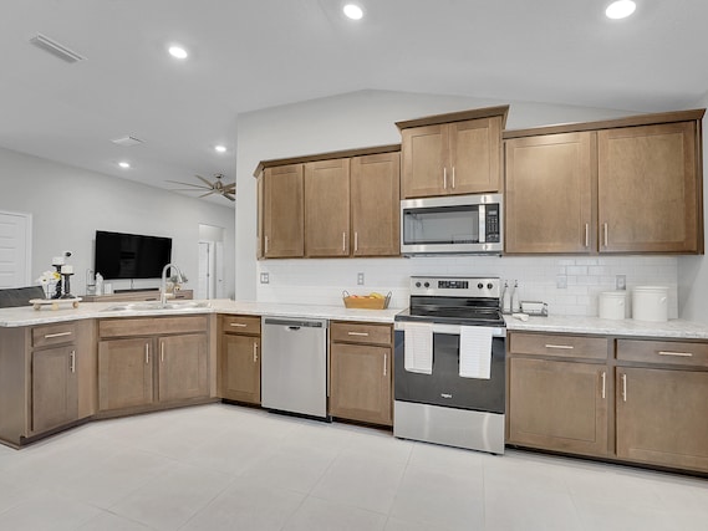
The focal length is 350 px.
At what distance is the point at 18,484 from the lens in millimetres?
2104

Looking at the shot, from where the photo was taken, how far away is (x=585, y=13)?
5.92ft

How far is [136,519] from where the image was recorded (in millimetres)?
1789

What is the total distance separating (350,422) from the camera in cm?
286

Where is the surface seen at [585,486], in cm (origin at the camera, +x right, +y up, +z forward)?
(136, -130, 198)

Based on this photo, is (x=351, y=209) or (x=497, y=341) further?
(x=351, y=209)

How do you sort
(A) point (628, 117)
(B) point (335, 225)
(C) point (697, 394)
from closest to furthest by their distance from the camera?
(C) point (697, 394) → (A) point (628, 117) → (B) point (335, 225)

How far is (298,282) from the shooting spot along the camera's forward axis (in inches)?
146

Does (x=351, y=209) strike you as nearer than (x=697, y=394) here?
No

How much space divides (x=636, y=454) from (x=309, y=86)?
385 cm

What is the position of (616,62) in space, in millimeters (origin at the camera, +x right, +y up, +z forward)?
(1665, 1285, 2133)

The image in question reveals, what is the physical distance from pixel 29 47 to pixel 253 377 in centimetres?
319

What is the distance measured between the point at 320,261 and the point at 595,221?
241 centimetres

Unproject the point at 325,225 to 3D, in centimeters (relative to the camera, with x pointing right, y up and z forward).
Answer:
(-26, 37, 323)

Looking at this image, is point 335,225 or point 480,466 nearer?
point 480,466

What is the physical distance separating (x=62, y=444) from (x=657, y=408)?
3981 millimetres

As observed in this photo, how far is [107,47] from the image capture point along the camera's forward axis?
2.82m

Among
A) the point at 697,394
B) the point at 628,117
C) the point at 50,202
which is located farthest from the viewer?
the point at 50,202

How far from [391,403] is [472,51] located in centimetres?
260

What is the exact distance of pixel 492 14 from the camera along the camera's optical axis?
197cm

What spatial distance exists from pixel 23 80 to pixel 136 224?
3854 mm

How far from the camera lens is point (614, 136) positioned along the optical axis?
2.40 m

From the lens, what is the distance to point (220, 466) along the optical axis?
2.26 meters
